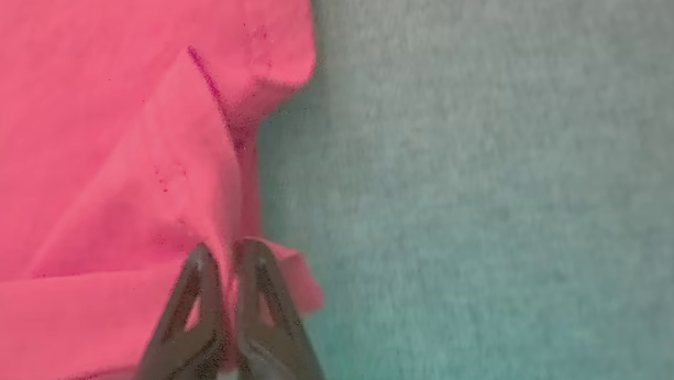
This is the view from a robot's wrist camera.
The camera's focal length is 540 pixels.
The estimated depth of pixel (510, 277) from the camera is 12.8 cm.
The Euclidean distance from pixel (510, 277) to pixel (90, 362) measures 9.6 cm.
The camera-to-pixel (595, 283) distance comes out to 12.6 cm.
